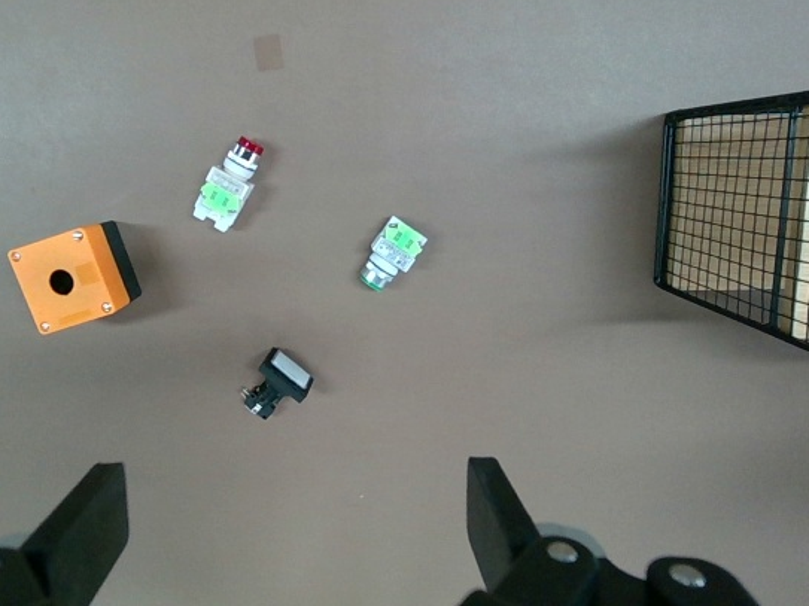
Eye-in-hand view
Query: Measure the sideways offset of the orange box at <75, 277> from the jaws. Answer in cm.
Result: Left 21 cm
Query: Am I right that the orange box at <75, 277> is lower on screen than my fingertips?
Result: No
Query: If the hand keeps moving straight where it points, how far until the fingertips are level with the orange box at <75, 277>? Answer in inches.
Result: Approx. 13 in
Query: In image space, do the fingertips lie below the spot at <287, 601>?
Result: No
